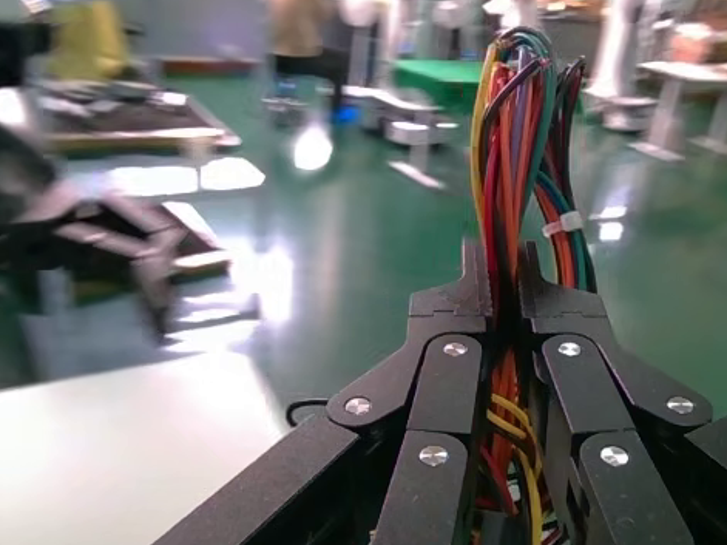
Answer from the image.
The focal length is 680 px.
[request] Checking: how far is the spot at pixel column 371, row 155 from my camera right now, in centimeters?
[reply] approx. 452.4 cm
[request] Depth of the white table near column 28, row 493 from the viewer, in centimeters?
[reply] approx. 89.2 cm
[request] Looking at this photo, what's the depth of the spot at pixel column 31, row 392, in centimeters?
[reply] approx. 106.1 cm
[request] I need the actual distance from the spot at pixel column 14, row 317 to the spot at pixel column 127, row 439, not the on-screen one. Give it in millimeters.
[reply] approx. 1664 mm
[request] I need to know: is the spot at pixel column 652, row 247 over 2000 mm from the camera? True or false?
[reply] true
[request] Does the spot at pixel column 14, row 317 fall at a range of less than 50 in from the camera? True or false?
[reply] false
